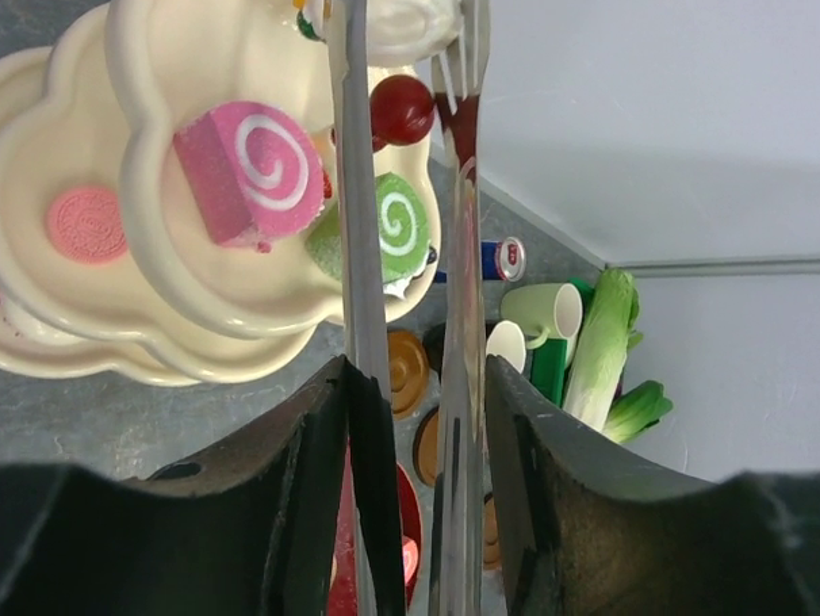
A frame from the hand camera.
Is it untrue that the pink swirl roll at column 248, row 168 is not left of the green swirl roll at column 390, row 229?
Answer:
yes
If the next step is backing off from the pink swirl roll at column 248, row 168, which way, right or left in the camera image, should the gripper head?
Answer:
right
